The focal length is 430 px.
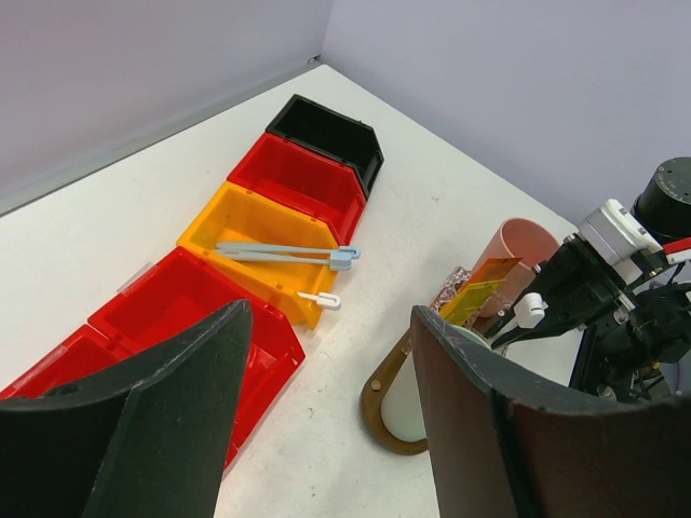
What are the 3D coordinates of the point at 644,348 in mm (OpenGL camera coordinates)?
(410, -115, -572)

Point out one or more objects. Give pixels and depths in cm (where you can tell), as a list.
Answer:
- yellow bin [233, 216]: 56.9 cm
- salmon cup [518, 254]

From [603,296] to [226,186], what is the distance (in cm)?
42.3

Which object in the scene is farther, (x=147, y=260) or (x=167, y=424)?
(x=147, y=260)

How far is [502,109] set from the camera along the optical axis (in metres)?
0.823

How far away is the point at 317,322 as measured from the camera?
510 millimetres

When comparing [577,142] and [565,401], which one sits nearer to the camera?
[565,401]

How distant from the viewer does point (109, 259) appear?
513mm

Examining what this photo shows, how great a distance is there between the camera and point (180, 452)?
0.293 ft

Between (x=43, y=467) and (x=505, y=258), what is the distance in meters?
0.447

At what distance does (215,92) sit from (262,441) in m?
0.598

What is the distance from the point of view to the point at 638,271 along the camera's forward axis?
327mm

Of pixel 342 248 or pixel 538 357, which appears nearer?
pixel 342 248

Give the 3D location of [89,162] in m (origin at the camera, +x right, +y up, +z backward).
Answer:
(-0.360, 0.144, -0.596)

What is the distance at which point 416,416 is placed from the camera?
39.6 cm

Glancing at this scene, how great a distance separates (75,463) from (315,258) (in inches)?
20.03

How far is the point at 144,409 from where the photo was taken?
0.073m

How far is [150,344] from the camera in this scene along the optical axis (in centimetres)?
46.1
